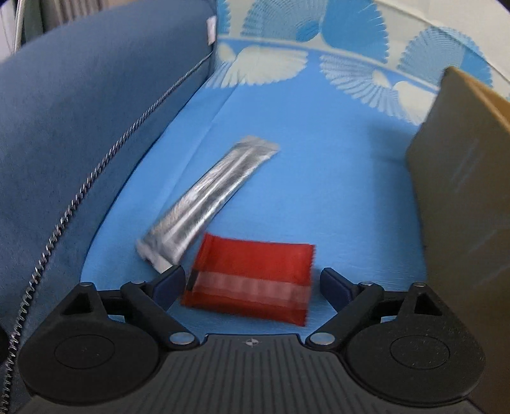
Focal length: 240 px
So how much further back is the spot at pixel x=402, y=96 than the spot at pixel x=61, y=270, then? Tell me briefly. 190mm farther.
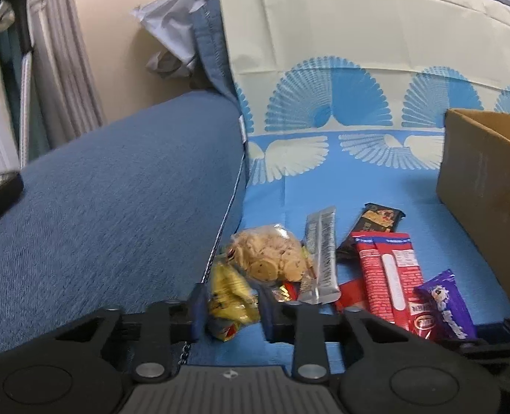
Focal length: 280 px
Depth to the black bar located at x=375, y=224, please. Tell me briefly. Estimated at 286mm.
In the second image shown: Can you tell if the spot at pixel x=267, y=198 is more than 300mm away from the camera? Yes.
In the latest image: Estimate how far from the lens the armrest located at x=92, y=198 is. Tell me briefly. Somewhere near 131mm.
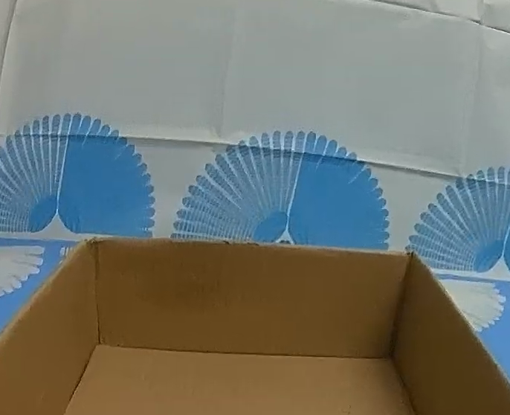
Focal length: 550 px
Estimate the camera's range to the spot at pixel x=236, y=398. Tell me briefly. Close to 414mm.
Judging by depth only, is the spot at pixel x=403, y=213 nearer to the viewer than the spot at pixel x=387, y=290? No.
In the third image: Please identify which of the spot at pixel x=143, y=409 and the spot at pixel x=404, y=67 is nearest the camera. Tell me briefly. The closer one is the spot at pixel x=143, y=409.
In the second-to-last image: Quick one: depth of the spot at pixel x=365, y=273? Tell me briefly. 219mm.
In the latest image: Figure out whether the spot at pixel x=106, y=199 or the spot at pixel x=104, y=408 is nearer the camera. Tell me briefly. The spot at pixel x=104, y=408 is the nearer one.
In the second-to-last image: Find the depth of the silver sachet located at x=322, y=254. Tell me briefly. Around 261mm.
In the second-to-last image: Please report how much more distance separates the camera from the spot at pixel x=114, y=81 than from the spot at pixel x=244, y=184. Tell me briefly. Estimated 272mm.
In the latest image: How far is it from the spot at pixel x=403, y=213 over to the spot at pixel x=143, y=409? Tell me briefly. I get 444mm.
